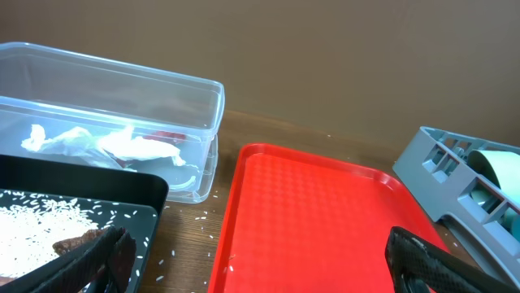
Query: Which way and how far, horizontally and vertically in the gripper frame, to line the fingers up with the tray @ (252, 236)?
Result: 0.9 centimetres to the left, then 15.8 centimetres down.
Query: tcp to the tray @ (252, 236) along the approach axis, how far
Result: 16.2 centimetres.
